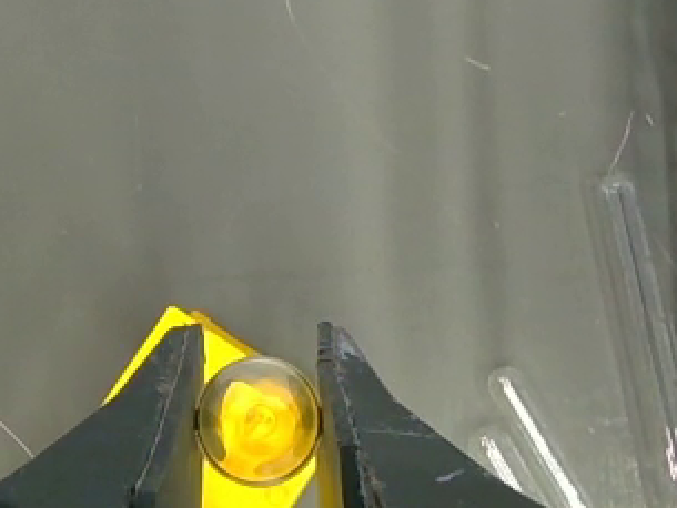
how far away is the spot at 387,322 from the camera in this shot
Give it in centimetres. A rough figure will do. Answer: I'd estimate 37cm.
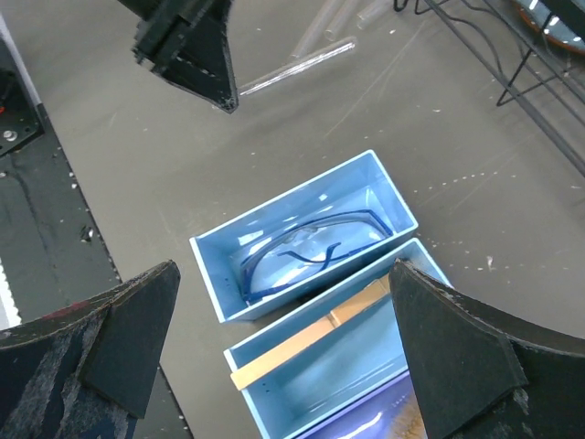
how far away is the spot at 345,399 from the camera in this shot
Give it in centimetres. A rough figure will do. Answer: I'd estimate 25cm.
